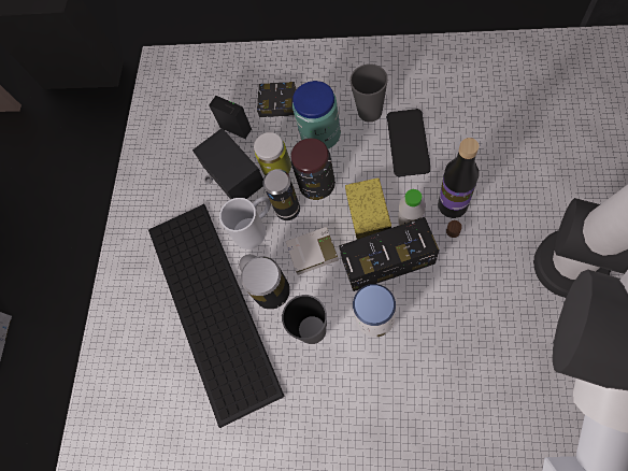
Q1. Give me the depth of the bottle @ (411, 207).
A1. 0.992 m

Q2. The bottle @ (411, 207) to the can @ (374, 310), how far?
A2. 0.204 m

Q3. Compared with the box @ (229, 166), is the can @ (374, 310) closer to the camera?
A3. yes

Q4. Find the depth of the cup @ (369, 84).
A4. 1.160 m

Q5. How far is the cup @ (369, 84) from pixel (405, 201)?
A5. 0.316 m

Q6. From the camera, how far is pixel (498, 350)?
A6. 0.989 m

